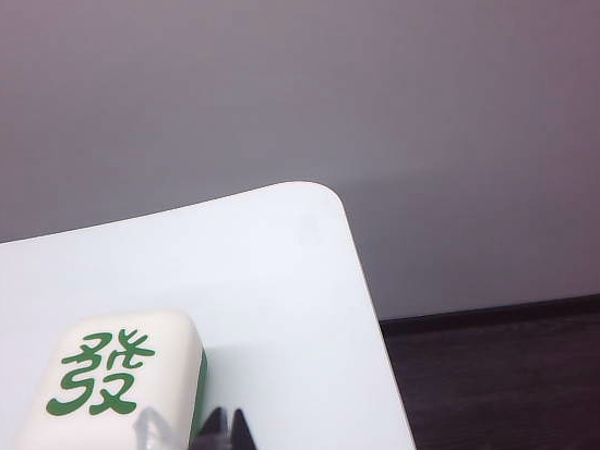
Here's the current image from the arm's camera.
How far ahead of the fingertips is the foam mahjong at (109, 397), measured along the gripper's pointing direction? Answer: 0.108 m
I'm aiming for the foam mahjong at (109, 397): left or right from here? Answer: Left
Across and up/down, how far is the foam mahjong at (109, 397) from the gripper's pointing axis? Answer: Left by 0.077 m and down by 0.127 m
